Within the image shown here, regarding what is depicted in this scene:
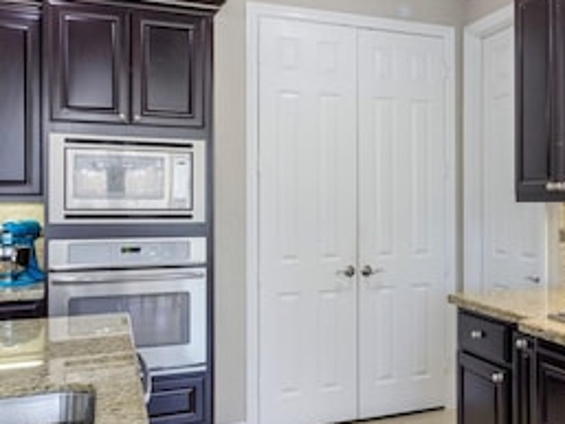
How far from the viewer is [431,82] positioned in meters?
4.22

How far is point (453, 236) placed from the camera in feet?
14.0

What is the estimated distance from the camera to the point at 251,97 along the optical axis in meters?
3.95

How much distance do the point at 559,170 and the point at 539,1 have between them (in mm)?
795

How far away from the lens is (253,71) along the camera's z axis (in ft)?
13.0

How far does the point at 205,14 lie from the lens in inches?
152

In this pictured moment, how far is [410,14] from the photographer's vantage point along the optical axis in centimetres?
421

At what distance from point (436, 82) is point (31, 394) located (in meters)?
3.23

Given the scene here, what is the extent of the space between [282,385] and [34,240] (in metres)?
1.61

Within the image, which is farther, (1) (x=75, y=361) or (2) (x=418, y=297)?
(2) (x=418, y=297)

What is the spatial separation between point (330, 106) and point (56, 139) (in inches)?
58.6

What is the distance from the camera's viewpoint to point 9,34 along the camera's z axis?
389 cm

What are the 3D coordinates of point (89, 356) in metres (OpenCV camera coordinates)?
(-0.51, 0.40, 2.01)

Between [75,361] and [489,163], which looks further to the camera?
[489,163]

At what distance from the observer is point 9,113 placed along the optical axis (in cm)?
390

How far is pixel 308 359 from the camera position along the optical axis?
408cm

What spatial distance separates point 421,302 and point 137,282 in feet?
5.61

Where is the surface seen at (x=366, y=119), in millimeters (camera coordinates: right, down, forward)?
(535, -574, 4126)

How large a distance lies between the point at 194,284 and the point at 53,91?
1.22 meters

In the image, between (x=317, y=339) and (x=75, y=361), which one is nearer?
(x=75, y=361)

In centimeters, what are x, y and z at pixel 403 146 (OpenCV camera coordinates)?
(78, -42, 418)
